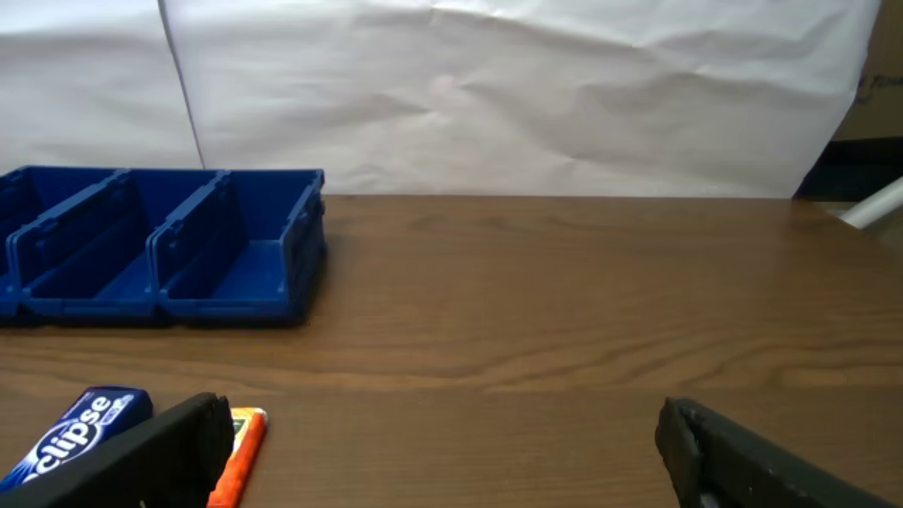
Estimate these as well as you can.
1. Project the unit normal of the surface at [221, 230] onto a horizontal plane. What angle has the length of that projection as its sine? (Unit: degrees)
90
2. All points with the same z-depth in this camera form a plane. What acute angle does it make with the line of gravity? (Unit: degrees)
30
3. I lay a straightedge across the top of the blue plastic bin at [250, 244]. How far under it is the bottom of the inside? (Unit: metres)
0.080
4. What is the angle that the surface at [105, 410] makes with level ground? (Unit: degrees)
5
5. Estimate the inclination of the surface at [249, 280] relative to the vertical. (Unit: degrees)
89
